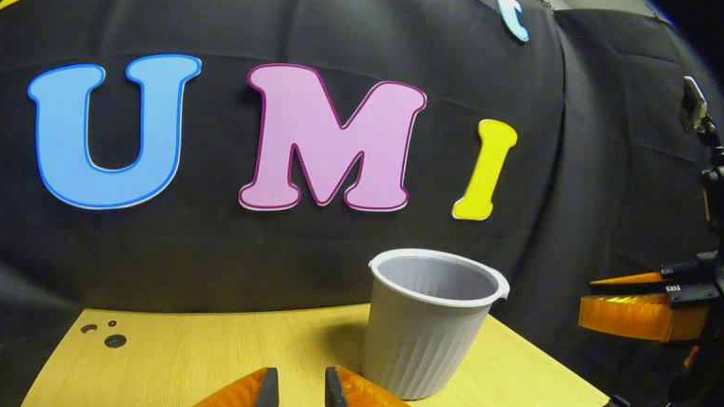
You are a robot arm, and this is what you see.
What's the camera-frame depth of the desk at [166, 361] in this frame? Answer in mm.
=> approx. 327 mm
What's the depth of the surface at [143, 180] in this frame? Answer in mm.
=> approx. 344 mm
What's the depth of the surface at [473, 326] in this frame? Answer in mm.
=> approx. 331 mm
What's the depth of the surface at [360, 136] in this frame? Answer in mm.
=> approx. 464 mm
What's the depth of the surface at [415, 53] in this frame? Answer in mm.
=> approx. 459 mm
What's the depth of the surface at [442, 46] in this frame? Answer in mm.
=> approx. 474 mm
